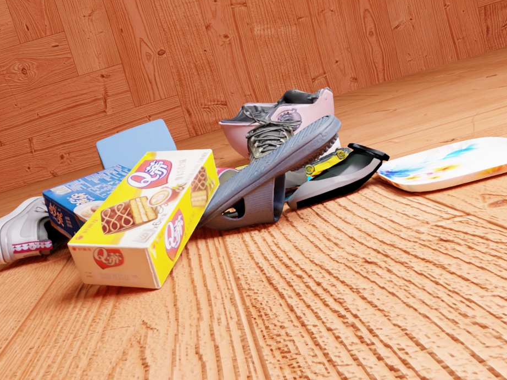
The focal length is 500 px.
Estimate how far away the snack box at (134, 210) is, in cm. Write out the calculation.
Edges: (211, 149), (92, 284)
Physical span across the view: about 23.5 cm
Span in pixels = sqrt((211 - 92)^2 + (284 - 149)^2) = 180 px
Depth = focal length * physical span / span in pixels = 500 * 23.5 / 180 = 65.3 cm
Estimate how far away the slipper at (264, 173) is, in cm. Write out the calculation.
Edges: (197, 226), (340, 125)
Physical span across the view: about 24.0 cm
Span in pixels = sqrt((340 - 197)^2 + (226 - 125)^2) = 175 px
Depth = focal length * physical span / span in pixels = 500 * 24.0 / 175 = 68.6 cm
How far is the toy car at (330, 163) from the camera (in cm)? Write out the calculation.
Edges: (305, 173), (349, 148)
Physical span across the view: about 9.3 cm
Span in pixels = sqrt((349 - 305)^2 + (173 - 148)^2) = 51 px
Depth = focal length * physical span / span in pixels = 500 * 9.3 / 51 = 91.2 cm
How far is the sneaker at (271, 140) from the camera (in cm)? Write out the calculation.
Edges: (242, 107), (305, 181)
Physical span across the view: about 16.4 cm
Span in pixels = sqrt((305 - 242)^2 + (181 - 107)^2) = 97 px
Depth = focal length * physical span / span in pixels = 500 * 16.4 / 97 = 84.5 cm
